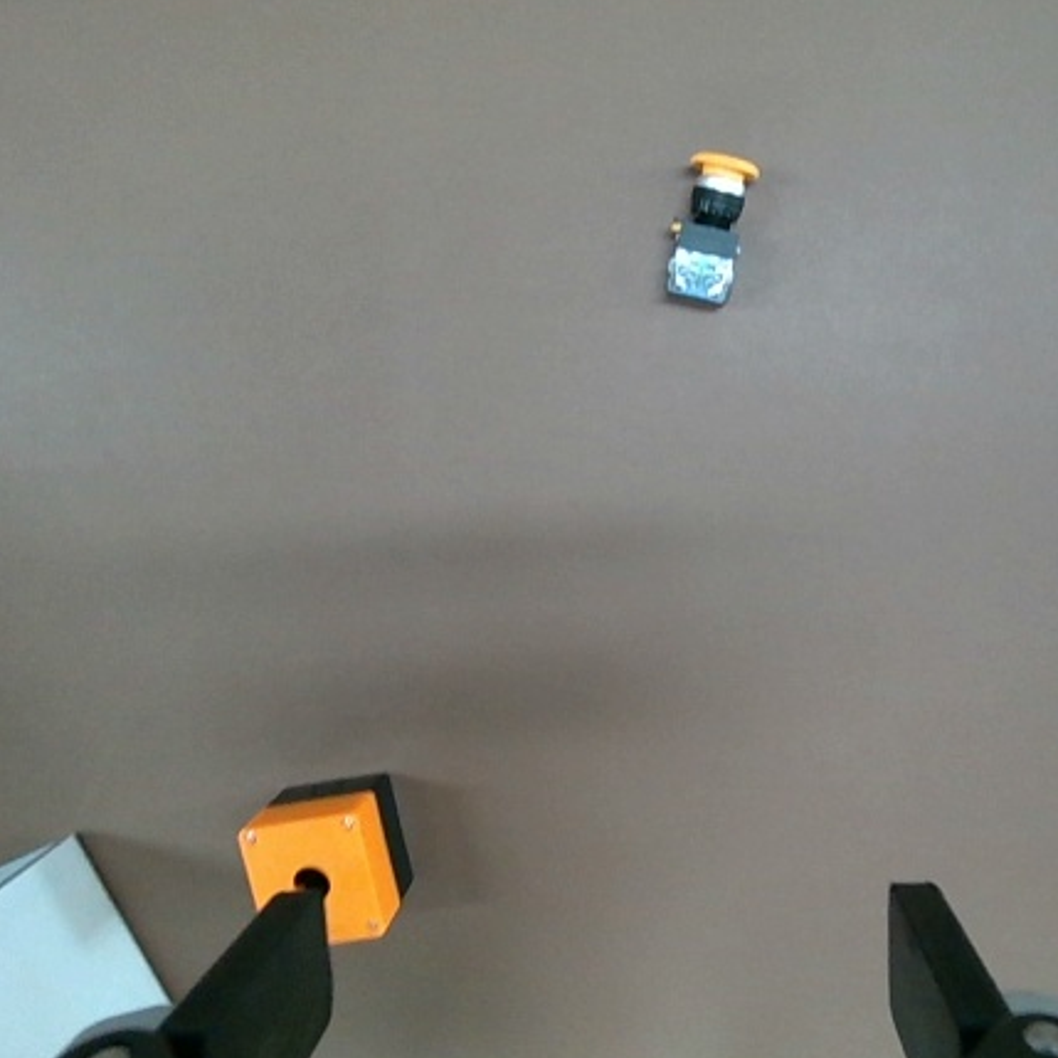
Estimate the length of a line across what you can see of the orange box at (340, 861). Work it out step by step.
True size ≈ 9.3 cm
Edge pixels: (247, 883), (405, 846)
Apparent size = sqrt((405 - 247)^2 + (883 - 846)^2) = 162 px
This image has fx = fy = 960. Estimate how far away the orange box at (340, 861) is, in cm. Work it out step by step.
Distance from the camera = focal length * true size / apparent size = 960 * 9.3 / 162 = 55.1 cm
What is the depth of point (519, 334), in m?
0.56
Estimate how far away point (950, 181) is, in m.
0.54
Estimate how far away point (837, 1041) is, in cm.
63.7
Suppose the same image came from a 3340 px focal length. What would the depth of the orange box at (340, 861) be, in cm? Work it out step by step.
Distance from the camera = focal length * true size / apparent size = 3340 * 9.3 / 162 = 191.7 cm
